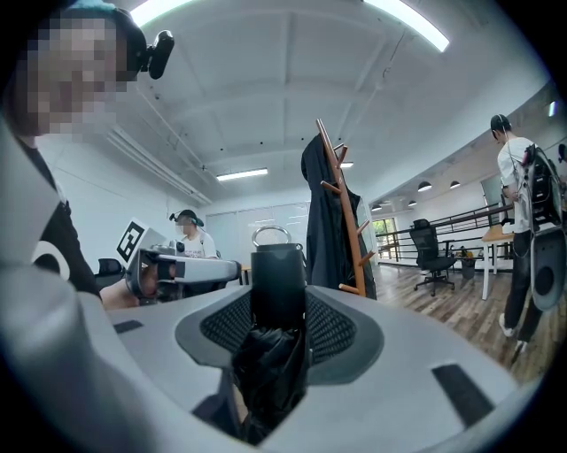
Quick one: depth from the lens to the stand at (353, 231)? 0.47 metres.
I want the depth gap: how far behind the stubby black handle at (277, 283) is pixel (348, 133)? 2.91 metres.
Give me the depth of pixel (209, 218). 3.98 metres.
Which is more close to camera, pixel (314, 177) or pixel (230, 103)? Pixel (314, 177).
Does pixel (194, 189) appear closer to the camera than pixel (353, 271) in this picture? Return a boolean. False
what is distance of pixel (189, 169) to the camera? 3.09 metres.
